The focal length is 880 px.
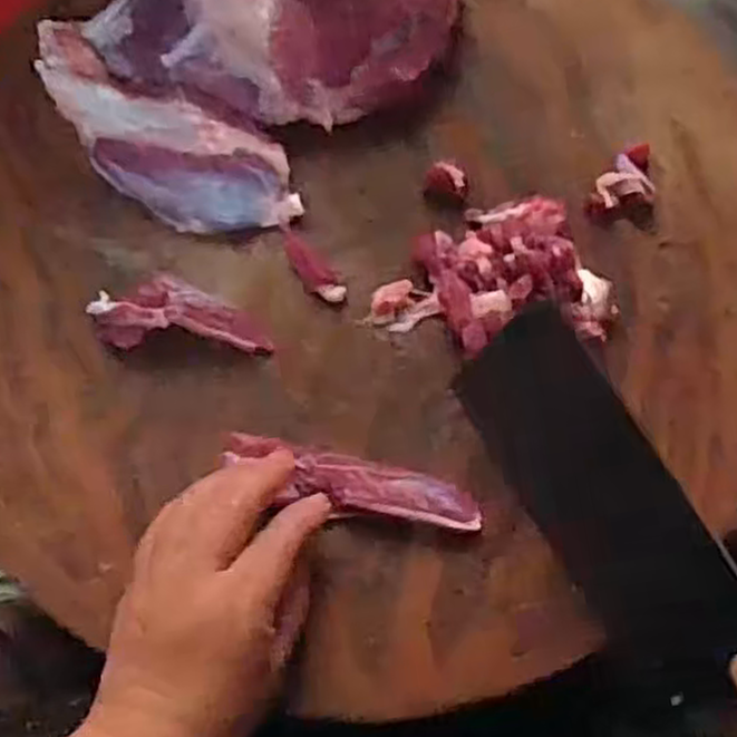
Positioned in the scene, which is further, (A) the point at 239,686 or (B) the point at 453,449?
(B) the point at 453,449

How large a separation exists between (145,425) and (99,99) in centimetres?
17.3

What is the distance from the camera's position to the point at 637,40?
0.52 m

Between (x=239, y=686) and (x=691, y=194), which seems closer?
(x=239, y=686)

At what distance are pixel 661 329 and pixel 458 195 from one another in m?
0.13

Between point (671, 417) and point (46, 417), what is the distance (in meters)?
0.32

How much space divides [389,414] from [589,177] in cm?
17.1

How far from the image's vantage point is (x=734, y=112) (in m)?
0.51

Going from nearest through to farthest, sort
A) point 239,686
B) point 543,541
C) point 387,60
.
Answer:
point 239,686, point 543,541, point 387,60

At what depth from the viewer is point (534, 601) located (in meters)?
0.42

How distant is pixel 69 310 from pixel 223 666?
21.2 centimetres

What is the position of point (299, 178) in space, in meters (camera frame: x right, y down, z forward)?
(-0.038, -0.102, 0.487)

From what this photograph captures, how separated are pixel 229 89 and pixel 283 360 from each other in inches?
6.08

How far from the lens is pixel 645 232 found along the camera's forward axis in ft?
1.59

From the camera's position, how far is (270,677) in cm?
36.9

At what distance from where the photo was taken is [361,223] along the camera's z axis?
0.48 m

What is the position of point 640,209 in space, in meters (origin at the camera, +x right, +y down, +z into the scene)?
(0.147, -0.085, 0.485)

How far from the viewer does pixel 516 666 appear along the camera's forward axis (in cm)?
41.1

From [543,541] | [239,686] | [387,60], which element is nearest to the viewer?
[239,686]

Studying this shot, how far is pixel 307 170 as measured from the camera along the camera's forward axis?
0.49m

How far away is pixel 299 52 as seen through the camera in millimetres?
466

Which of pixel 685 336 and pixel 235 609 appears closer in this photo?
pixel 235 609

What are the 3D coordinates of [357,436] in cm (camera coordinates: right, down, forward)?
(-0.6, 3.6, 45.4)
